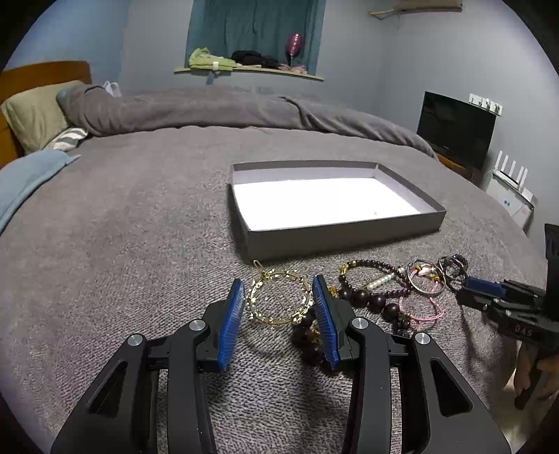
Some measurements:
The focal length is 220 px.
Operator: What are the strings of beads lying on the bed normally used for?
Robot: They are normally worn as jewellery.
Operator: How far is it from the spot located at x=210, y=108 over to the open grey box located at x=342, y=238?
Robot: approx. 73.2 cm
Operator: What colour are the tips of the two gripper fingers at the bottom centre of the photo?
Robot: The fingertips are blue.
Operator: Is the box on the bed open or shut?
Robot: The box is open.
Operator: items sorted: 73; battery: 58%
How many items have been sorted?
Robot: 73 items have been sorted.
